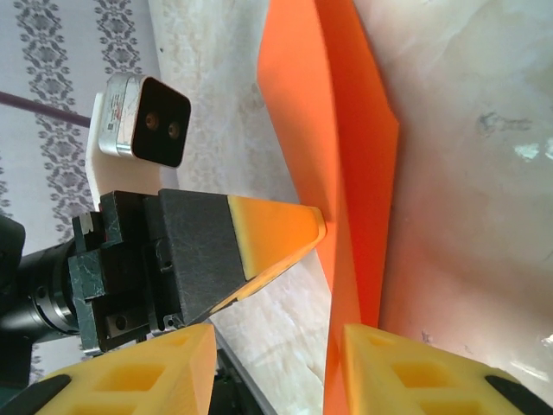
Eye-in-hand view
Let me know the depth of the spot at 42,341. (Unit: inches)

Close to 7.2in.

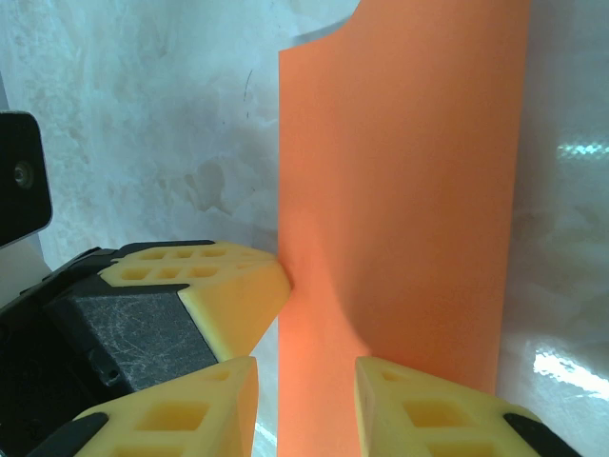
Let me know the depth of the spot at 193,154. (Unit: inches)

Close to 7.8in.

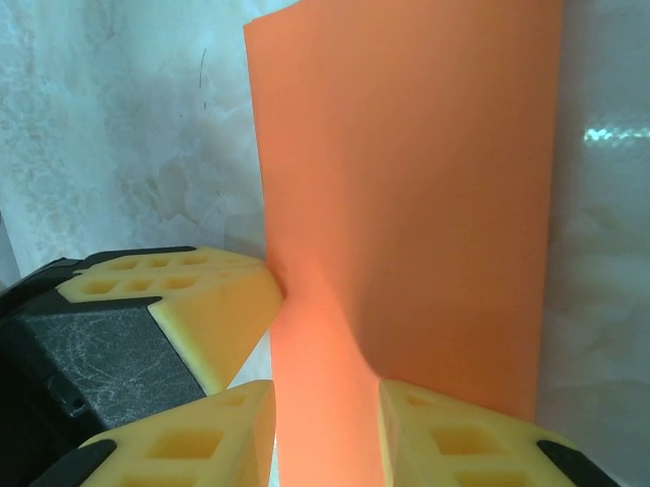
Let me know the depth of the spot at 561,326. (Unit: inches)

Close to 3.1in.

